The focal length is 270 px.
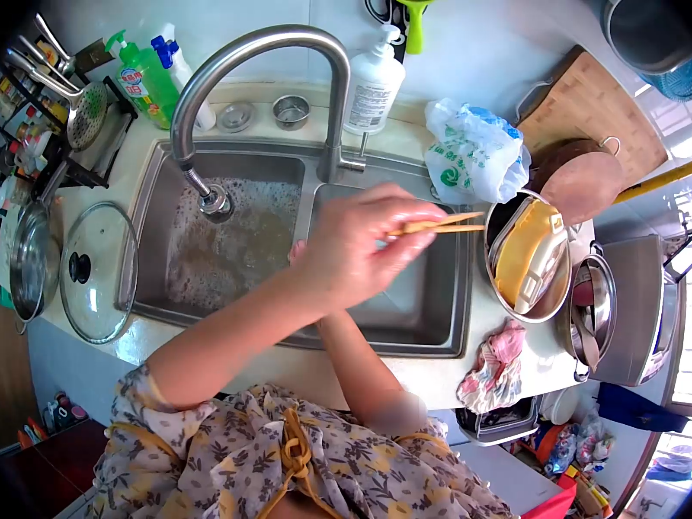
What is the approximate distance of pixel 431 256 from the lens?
63.5 cm

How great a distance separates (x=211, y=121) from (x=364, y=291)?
49.1 cm

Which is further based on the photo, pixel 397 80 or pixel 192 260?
pixel 192 260

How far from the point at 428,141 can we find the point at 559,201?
0.330 m

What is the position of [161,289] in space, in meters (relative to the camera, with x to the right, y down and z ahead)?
(-0.485, 0.075, 0.572)

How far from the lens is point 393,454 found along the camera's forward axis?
21.6cm

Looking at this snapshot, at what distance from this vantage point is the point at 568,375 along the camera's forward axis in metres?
0.488

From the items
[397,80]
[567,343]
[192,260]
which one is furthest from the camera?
[192,260]

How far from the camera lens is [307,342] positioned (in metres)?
0.432

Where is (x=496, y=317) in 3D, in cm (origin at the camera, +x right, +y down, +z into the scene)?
(30.4, 11.5, 46.7)

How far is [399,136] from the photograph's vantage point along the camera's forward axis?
0.545 metres

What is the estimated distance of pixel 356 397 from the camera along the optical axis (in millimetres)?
343

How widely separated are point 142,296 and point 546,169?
1.056 m

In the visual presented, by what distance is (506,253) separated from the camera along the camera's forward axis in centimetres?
37.8

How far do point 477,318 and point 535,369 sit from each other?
0.954 ft

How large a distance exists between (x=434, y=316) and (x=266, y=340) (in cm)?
48.5

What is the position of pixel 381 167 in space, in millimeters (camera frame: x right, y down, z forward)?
(71, -188, 517)

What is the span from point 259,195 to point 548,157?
0.672 meters

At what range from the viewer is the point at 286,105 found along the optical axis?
468 mm

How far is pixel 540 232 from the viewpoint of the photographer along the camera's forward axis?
366mm

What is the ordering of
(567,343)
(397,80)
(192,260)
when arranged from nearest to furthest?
(397,80)
(567,343)
(192,260)

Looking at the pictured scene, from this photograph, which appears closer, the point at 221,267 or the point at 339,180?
the point at 339,180
